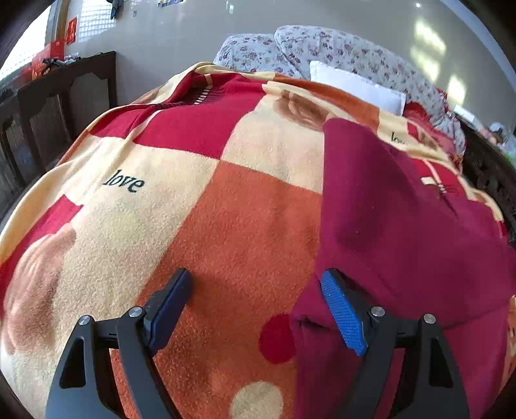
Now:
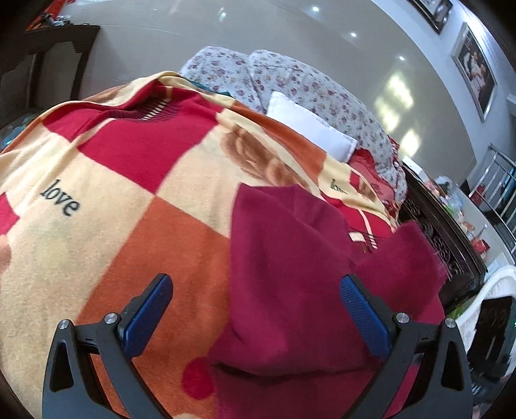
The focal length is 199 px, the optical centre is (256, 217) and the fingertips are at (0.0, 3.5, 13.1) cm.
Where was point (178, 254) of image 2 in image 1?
[251, 208]
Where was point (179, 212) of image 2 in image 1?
[246, 170]
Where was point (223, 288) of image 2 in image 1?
[303, 237]
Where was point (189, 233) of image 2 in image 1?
[259, 187]
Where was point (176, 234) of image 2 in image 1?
[246, 190]
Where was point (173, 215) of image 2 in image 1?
[240, 174]
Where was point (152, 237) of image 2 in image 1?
[222, 196]
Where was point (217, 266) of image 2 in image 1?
[293, 216]
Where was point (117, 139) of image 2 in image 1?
[170, 123]
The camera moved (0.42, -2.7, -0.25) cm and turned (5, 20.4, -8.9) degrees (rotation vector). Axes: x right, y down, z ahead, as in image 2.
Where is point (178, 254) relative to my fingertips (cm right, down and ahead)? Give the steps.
Same point in image 1: (251, 208)
Lens distortion: too large to triangulate
Depth: about 14.1 cm
Right of the camera: about -6.0 cm
Down from the camera: about 2.8 cm
From the fingertips = (right, down, depth) - fingertips = (-6.0, 2.8, 14.1) - (0.0, 3.5, 13.1) = (-6.0, -0.7, 1.0) cm
Between the fingers? no
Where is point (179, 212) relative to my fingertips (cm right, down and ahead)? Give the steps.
Same point in image 1: (246, 170)
Lens distortion: small
With the camera's turn undone = (246, 170) rotated by (-5, -20.4, 8.9) degrees = (178, 178)
Shift in y = 178 - 212 = -34 px
Pixels from centre = 178 - 217 = -39 px
Depth = (focal length * move down - pixels from centre * move ahead) / shift = (199 * (-2.7) - (-39) * (-0.25)) / (-34) = (-537.3 - 9.75) / (-34) = -547.05 / (-34) = 16.1 cm
Right of the camera: about -6.6 cm
Down from the camera: about -0.4 cm
From the fingertips = (right, down, depth) - fingertips = (-6.6, -0.4, 16.1) - (0.0, 3.5, 13.1) = (-6.6, -3.9, 3.0) cm
Between the fingers? no
